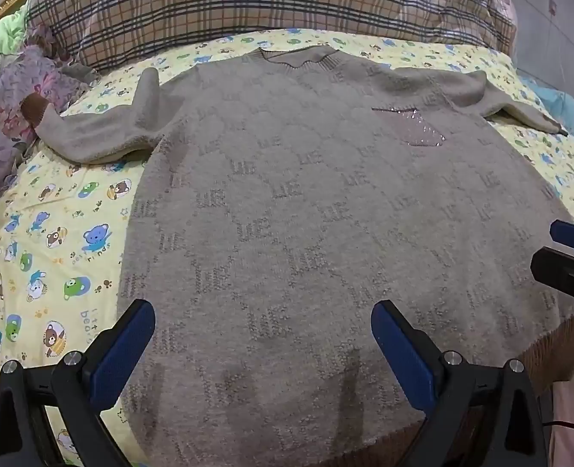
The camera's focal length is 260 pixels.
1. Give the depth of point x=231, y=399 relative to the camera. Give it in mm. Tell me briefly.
It's about 129 mm away.
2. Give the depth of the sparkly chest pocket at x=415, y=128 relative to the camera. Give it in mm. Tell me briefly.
Its depth is about 276 mm.
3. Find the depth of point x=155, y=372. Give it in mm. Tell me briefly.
It's 139 mm away.
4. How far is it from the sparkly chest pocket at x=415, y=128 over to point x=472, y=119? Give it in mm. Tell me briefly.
Close to 129 mm.
